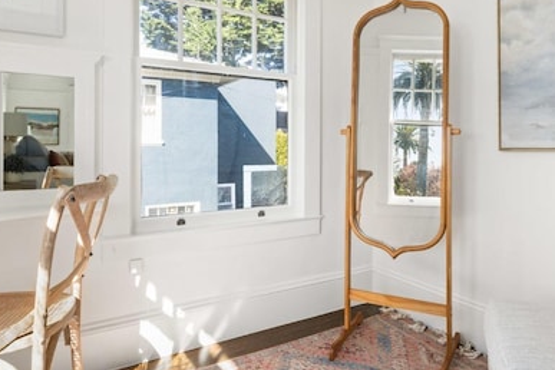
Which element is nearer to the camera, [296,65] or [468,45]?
[468,45]

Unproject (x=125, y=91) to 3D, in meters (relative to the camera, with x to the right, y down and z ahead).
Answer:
(-0.77, -0.49, 2.02)

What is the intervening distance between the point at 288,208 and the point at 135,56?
1311 mm

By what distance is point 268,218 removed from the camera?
257cm

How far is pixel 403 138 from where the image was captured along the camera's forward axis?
2188 mm

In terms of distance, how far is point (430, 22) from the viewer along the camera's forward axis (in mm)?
2060

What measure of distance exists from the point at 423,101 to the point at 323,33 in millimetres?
863

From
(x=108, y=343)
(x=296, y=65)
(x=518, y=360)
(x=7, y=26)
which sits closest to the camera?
(x=518, y=360)

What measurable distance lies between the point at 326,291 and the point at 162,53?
1.83 m

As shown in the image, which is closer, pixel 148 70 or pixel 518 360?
pixel 518 360

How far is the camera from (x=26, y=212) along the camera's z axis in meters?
1.78

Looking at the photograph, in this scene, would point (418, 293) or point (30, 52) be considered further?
point (418, 293)

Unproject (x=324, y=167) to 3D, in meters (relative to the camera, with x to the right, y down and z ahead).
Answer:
(0.33, -0.13, 2.66)

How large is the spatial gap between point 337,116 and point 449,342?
148cm

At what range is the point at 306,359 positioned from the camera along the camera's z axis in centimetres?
217

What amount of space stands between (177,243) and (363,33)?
162cm

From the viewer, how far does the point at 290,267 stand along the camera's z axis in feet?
8.54

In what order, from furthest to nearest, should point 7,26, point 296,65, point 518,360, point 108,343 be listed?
point 296,65 → point 108,343 → point 7,26 → point 518,360

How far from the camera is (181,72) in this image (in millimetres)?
2231

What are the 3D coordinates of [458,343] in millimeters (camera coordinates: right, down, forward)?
(985, 849, 2174)

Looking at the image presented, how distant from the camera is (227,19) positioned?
2322mm

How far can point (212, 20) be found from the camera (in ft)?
7.48

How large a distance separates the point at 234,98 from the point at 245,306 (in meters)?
1.26
